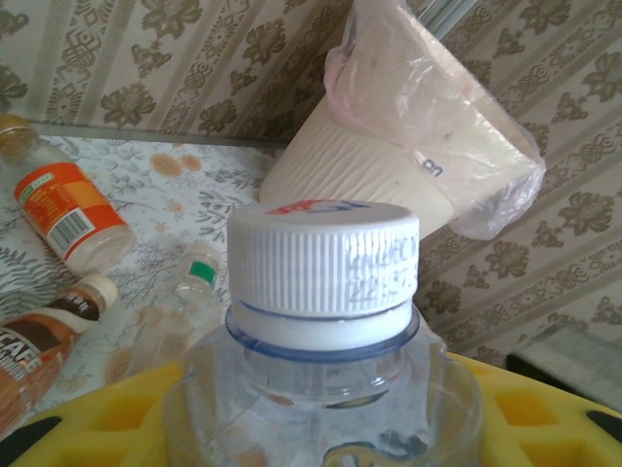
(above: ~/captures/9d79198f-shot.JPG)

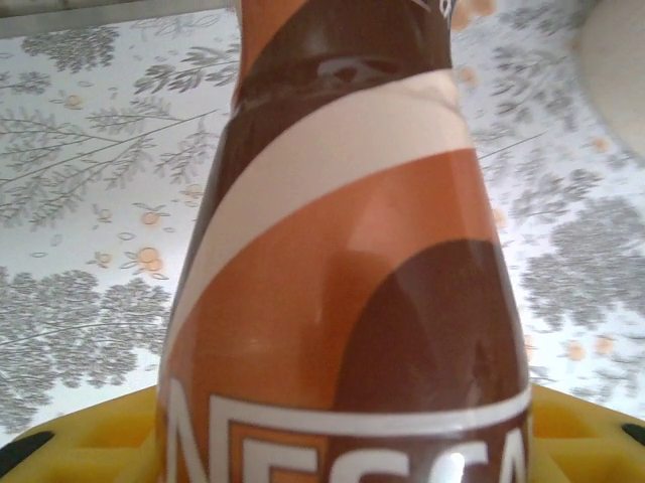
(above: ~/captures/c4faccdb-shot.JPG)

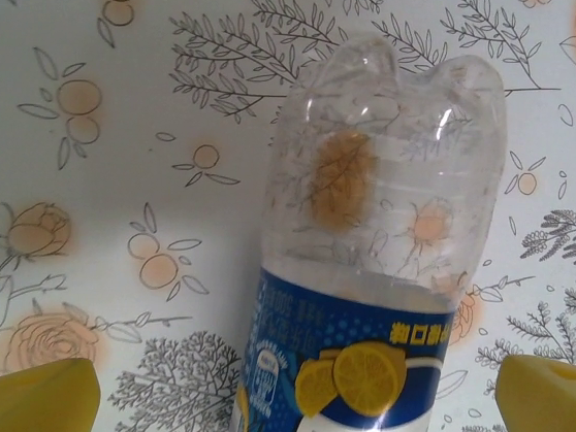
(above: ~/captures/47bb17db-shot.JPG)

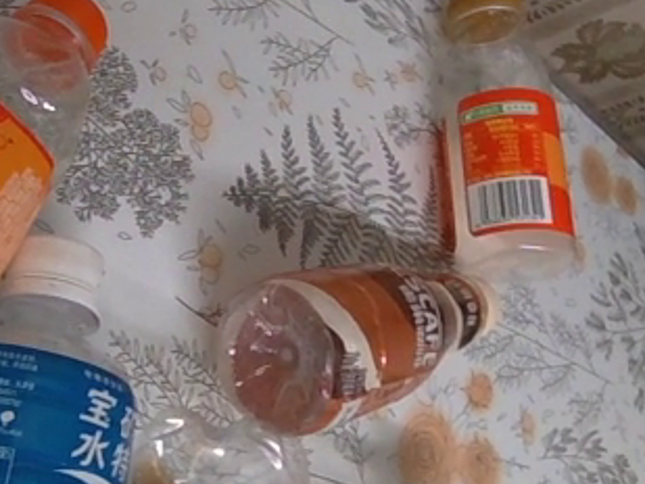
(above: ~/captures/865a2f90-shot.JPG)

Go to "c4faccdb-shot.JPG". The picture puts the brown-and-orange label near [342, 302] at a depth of 5 cm.
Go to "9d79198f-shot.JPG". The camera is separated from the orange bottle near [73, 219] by 30 cm.
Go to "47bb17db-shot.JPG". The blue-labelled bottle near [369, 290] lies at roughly 9 cm from the camera.
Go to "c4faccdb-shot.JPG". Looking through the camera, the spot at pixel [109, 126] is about 26 cm away.
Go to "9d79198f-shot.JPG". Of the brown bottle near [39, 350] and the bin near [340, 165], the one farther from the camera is the bin.
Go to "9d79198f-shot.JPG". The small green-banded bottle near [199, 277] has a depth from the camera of 36 cm.
